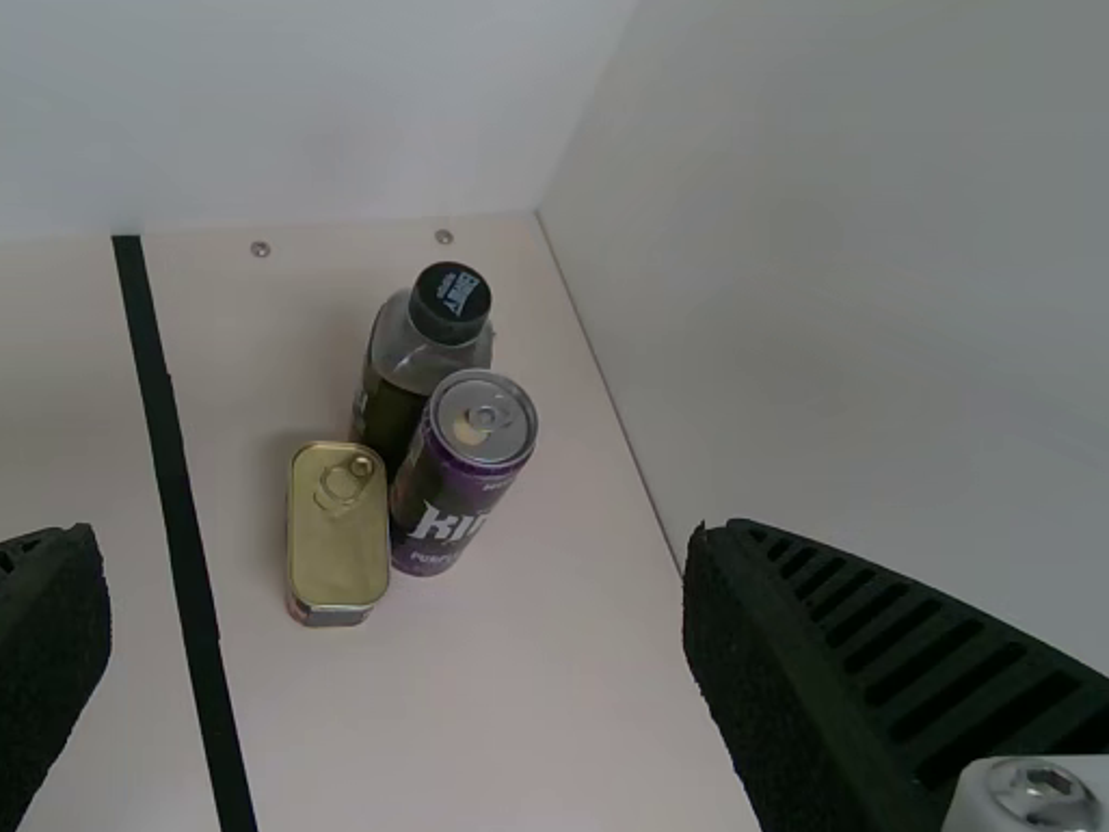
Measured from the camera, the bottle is 422 millimeters away.
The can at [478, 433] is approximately 51 millimeters in width.
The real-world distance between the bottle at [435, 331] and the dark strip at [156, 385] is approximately 217 millimeters.
